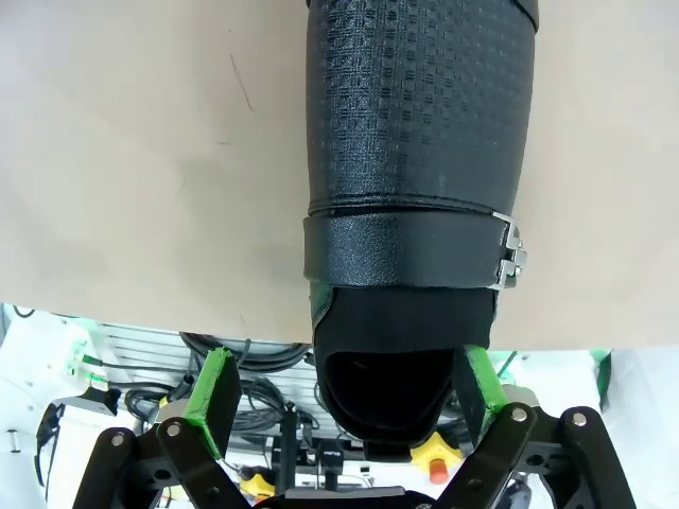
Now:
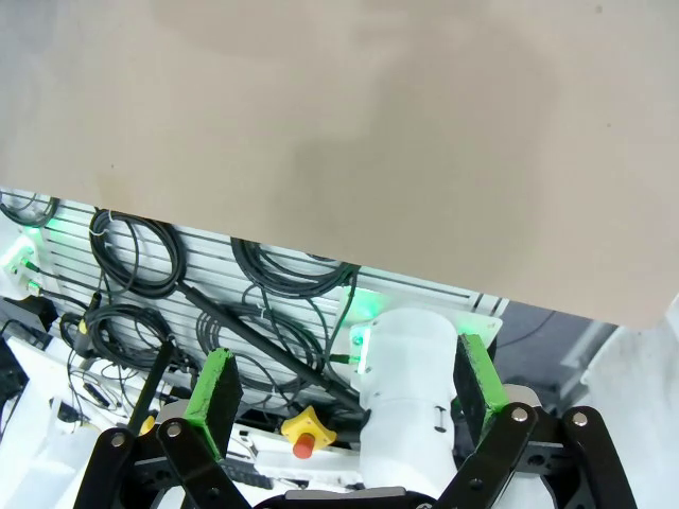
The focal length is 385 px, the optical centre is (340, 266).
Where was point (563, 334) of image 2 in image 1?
hidden
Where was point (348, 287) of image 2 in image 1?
hidden
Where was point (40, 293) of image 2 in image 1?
[108, 387]
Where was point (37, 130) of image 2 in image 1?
[139, 250]
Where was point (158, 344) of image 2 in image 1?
[264, 406]
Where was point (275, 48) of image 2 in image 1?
[615, 161]
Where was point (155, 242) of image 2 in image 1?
hidden
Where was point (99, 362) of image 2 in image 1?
hidden
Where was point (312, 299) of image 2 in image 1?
hidden
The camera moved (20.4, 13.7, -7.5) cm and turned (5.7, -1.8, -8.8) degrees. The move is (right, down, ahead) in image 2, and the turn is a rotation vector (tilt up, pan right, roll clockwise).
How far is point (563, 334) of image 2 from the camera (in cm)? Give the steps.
Same point in image 1: hidden, so can't triangulate
Depth: about 150.3 cm
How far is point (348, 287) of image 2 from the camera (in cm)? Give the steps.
Same point in image 1: hidden, so can't triangulate
Depth: about 54.2 cm
